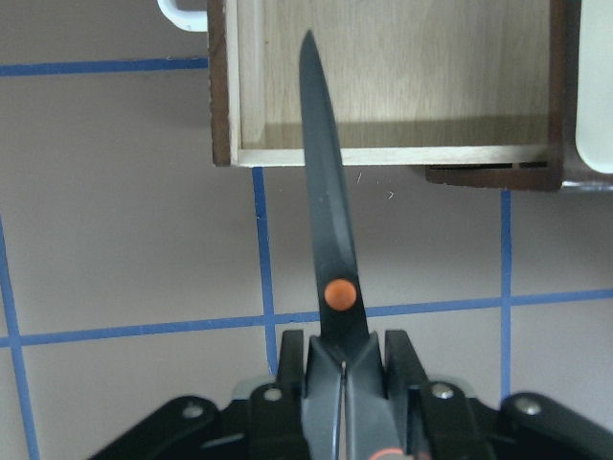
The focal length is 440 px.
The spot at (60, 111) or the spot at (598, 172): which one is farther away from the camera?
spot at (60, 111)

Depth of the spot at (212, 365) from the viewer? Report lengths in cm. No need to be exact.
44

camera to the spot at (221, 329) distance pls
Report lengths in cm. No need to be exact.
43

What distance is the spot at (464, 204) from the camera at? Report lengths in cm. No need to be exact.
44

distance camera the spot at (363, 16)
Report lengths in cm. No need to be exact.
28

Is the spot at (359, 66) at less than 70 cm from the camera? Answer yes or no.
Yes

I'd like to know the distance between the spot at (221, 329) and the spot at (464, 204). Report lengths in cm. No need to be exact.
27

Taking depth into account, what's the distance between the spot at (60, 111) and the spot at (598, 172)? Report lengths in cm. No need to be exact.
42

